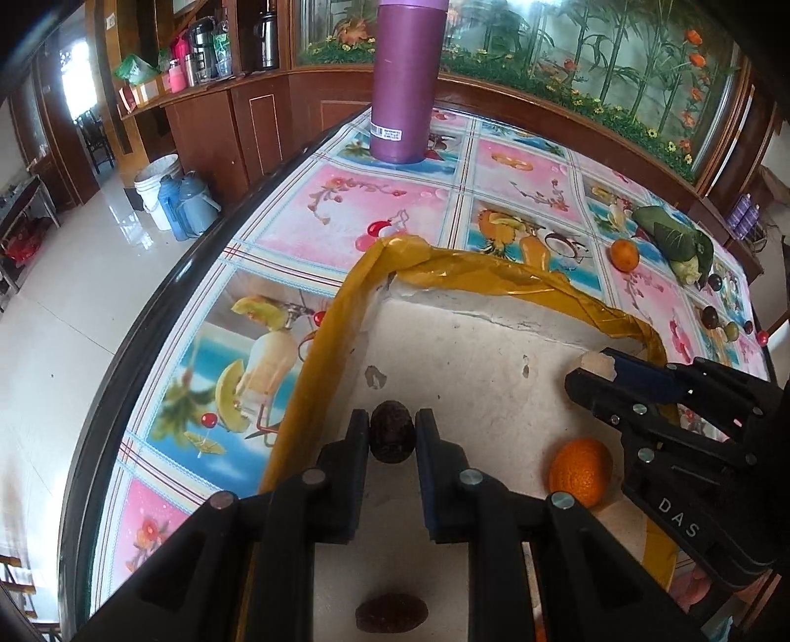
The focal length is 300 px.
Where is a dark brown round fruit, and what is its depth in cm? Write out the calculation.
Location: (393, 435)
Edges: (392, 400), (392, 463)
Size in the image = 463 − 400 = 63 px
Real size ≈ 2.6 cm
Depth = focal length × real size ÷ size in the image = 300 × 2.6 ÷ 63 = 12.4 cm
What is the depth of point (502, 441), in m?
0.14
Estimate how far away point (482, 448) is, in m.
0.14
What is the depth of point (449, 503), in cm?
6.8
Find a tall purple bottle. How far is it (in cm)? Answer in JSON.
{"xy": [410, 99], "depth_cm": 21.7}
